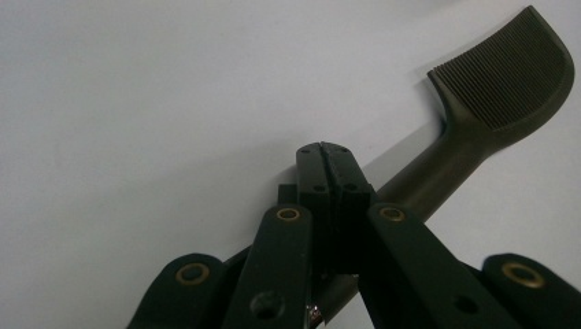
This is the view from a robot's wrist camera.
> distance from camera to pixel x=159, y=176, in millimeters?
98 millimeters
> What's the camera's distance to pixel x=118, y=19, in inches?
4.1 inches
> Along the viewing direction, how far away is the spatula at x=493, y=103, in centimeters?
14.6 centimeters
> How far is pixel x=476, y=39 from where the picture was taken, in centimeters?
15.8 centimeters
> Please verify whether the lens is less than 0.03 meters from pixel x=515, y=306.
no
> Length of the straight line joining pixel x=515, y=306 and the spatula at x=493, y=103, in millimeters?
127 millimeters
